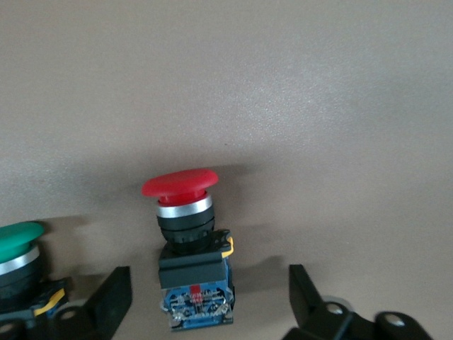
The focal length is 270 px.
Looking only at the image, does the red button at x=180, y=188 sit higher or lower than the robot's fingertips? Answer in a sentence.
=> In the image, the red button at x=180, y=188 appears higher than the robot's fingertips.
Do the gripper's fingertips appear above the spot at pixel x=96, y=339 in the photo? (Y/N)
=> Y.
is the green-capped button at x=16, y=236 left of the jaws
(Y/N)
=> Y
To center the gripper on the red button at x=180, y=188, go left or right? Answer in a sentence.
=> The side of the gripper that the red button at x=180, y=188 is on is the left.
